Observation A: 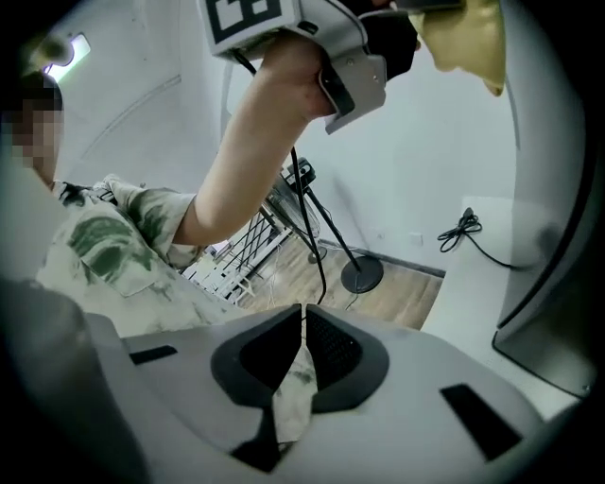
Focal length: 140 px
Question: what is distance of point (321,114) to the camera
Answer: 0.3 feet

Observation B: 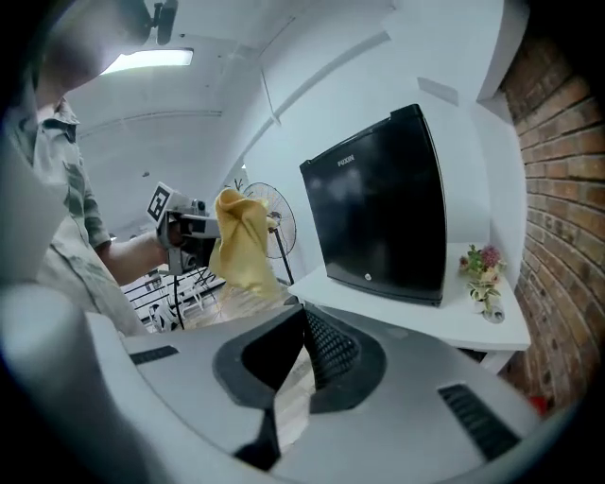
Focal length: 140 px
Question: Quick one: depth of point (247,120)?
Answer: 5.6 feet

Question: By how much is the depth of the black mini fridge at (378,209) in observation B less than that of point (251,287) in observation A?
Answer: 6.6 feet

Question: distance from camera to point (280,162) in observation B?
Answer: 5.0 feet

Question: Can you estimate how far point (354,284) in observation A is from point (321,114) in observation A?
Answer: 4.5 feet

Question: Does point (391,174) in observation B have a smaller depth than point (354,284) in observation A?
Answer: Yes

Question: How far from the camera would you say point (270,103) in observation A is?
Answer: 0.3 feet

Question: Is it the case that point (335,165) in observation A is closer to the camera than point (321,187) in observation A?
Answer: Yes

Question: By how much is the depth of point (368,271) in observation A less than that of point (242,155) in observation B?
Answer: 2.9 feet

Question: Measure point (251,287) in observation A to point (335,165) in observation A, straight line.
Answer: 7.5 feet

